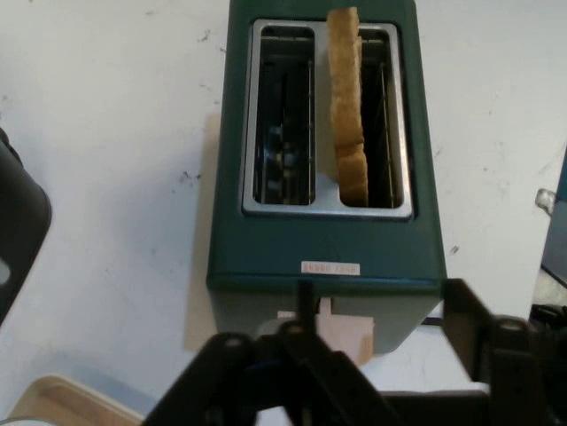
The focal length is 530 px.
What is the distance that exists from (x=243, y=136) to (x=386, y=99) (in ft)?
0.31

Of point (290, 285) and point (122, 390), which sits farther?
point (122, 390)

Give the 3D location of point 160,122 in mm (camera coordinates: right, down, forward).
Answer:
(-115, -84, 503)

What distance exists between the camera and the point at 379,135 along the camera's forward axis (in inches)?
13.20

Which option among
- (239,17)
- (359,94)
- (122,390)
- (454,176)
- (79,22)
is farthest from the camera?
(79,22)

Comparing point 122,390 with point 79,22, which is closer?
point 122,390

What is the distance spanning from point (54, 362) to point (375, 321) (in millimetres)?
246

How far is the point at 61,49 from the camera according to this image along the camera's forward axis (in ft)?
1.77

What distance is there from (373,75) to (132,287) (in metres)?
0.25

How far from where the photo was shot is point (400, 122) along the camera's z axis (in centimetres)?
31.5

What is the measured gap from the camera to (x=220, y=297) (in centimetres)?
28.1

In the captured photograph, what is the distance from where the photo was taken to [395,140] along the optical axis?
12.38 inches

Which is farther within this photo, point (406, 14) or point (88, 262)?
point (88, 262)

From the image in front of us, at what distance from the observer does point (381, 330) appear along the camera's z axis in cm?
33.3

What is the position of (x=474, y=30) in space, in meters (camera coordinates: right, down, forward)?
(0.199, -0.190, 0.567)

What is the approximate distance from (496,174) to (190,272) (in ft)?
0.94

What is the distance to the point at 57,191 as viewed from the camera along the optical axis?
1.534 ft

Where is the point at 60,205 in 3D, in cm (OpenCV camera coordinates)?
(-19.1, -0.6, 46.1)

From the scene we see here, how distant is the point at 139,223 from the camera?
45.6cm

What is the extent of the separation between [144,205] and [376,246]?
25.1 cm

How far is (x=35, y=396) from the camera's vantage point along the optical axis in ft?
1.24

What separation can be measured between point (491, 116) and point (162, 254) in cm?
33.3

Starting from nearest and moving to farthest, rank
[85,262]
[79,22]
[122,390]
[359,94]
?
[359,94] → [122,390] → [85,262] → [79,22]
